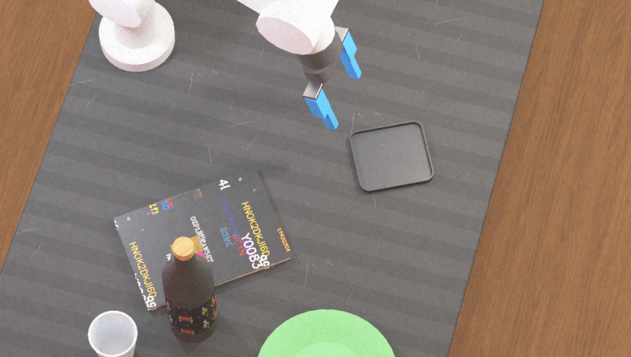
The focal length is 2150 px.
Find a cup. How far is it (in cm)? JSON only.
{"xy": [113, 335], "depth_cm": 331.6}
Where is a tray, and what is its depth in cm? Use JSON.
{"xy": [391, 157], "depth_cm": 345.1}
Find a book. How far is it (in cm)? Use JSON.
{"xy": [215, 227], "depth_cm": 338.7}
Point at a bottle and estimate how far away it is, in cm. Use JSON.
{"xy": [190, 293], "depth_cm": 314.4}
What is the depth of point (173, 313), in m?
3.228
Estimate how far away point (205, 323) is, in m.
3.266
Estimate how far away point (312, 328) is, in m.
3.320
